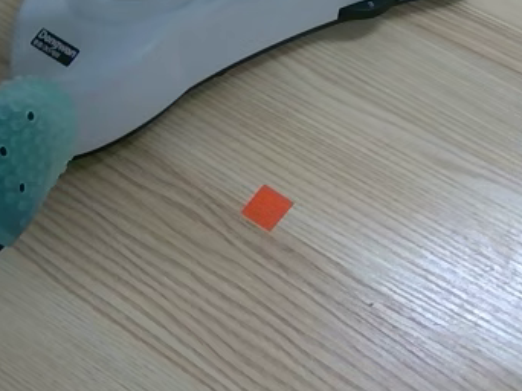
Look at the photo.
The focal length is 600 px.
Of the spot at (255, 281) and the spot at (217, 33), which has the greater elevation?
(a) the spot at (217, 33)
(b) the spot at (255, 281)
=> (a) the spot at (217, 33)
